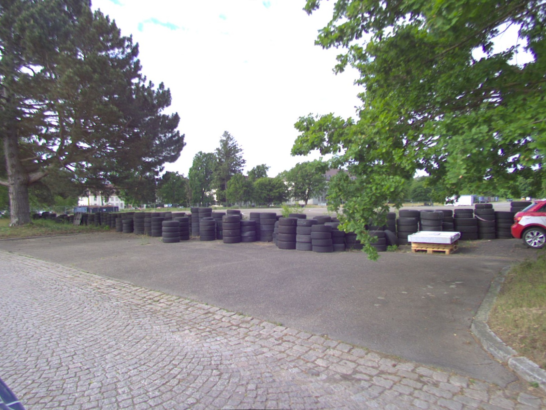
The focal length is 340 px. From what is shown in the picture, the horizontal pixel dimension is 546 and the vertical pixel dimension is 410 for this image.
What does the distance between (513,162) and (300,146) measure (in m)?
5.79

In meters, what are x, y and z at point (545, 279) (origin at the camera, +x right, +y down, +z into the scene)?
(4.41, 1.18, 5.77)

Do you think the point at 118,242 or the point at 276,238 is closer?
the point at 276,238

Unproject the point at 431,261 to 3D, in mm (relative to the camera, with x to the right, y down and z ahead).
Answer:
(3972, 1390, 8797)

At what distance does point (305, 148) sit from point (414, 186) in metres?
1.99

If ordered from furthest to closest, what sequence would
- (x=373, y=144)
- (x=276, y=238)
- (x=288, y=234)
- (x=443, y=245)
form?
(x=276, y=238) → (x=288, y=234) → (x=443, y=245) → (x=373, y=144)

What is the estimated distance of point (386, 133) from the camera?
4.62 meters

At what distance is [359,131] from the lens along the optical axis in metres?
5.68

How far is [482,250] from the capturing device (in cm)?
1048

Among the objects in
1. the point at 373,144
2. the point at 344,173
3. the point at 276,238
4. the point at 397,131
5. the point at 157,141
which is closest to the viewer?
the point at 397,131

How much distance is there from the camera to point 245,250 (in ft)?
37.8

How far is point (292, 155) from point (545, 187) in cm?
559

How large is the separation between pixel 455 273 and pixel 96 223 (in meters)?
25.3

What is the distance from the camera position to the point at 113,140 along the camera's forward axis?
1970 centimetres

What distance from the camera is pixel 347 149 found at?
5.67 meters

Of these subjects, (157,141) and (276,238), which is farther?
(157,141)

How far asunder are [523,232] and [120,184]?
23.4 metres

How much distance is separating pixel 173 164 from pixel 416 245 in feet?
57.2

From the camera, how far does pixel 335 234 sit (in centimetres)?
1065

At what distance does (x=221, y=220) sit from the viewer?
1460 cm

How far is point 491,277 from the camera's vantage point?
6.91 meters

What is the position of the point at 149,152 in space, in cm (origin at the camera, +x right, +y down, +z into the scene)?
(-670, -275, 1813)

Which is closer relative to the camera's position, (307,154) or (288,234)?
(307,154)
